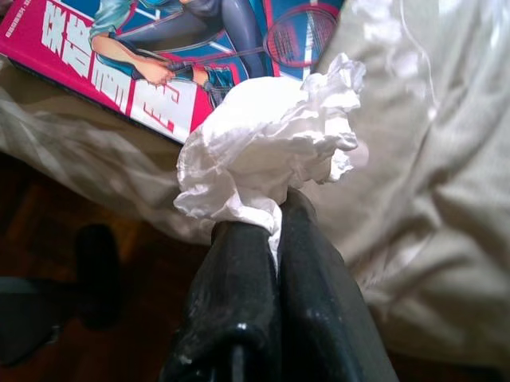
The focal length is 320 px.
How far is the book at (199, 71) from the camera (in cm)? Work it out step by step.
True size ≈ 19.2 cm
Opposite edges: (30, 71), (309, 71)
Size in the image = 309 - 30 = 279 px
Distance from the camera = focal length × true size / size in the image = 320 × 19.2 / 279 = 22.0 cm
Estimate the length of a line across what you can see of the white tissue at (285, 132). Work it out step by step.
True size ≈ 5.5 cm
Opposite edges: (218, 221), (344, 55)
Size in the image = √((344 - 218)² + (221 - 55)²) = 208 px
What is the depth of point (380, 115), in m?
0.224
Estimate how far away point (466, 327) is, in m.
0.233
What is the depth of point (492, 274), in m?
0.221
